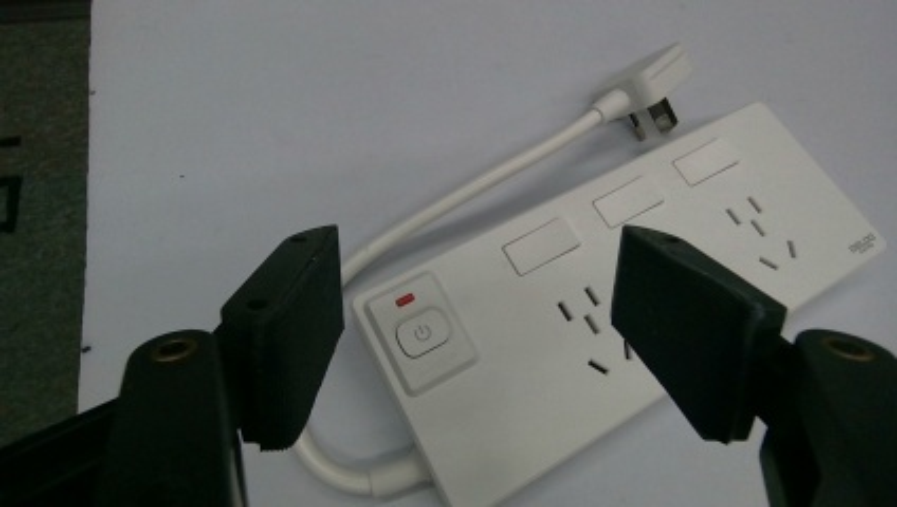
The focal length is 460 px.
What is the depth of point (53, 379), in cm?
78.7
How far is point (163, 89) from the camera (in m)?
0.223
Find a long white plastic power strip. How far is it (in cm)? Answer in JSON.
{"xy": [515, 374], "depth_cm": 16.5}
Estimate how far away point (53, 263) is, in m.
0.848
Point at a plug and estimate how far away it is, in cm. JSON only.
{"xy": [644, 85], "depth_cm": 20.4}
